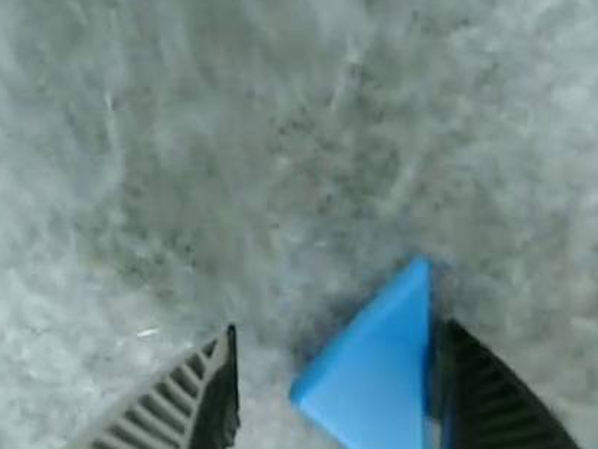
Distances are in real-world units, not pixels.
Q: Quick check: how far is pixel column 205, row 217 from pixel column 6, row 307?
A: About 4.3 cm.
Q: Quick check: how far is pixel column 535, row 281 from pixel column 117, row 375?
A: About 8.1 cm.
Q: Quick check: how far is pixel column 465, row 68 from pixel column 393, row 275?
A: About 3.8 cm.
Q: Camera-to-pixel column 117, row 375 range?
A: About 13.1 cm.
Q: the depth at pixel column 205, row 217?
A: About 12.0 cm.
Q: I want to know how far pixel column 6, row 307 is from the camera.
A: About 12.7 cm.
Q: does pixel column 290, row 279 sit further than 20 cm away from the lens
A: Nope.
